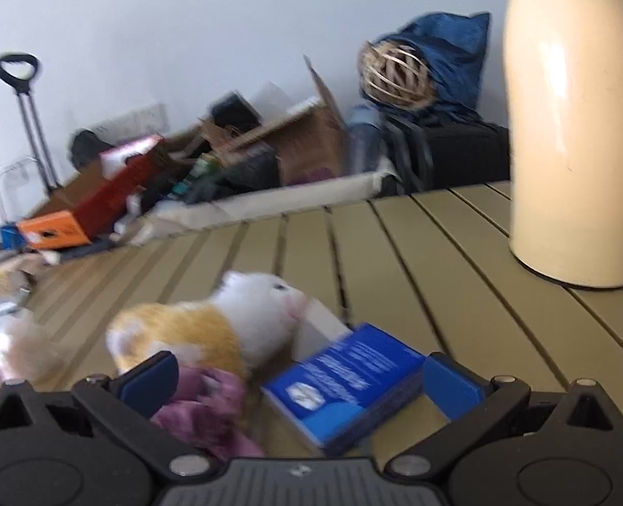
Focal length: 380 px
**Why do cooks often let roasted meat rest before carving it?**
Resting helps the meat hold on to its juices when it is cut.

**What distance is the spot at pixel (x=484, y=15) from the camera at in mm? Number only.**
730

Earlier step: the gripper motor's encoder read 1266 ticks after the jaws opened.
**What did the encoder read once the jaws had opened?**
1266 ticks

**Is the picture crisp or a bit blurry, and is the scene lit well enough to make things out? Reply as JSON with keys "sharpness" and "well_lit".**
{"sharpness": "a bit blurry", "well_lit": true}

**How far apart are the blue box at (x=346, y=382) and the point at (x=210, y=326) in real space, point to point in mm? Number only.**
82

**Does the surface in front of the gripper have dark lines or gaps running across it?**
Yes, it does.

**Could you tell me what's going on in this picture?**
A gripper faces a slatted tabletop holding a white and yellow plush animal, a purple cloth, a blue box and a cream-coloured cylinder, with cardboard boxes and clutter along the wall behind.

